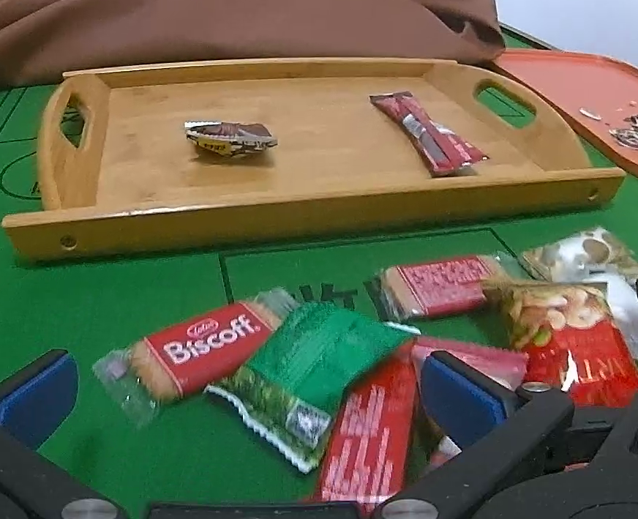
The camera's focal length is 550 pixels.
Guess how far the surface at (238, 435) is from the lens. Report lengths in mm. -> The camera is 186 millimetres from the surface at (238, 435).
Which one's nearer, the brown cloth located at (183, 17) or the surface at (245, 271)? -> The surface at (245, 271) is closest.
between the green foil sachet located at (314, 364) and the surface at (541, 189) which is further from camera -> Farther: the surface at (541, 189)
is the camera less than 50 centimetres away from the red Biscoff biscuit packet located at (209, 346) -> Yes
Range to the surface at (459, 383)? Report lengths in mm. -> Roughly 123 millimetres from the viewpoint.
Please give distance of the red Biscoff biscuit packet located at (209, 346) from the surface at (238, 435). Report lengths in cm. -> Estimated: 3.9 centimetres.
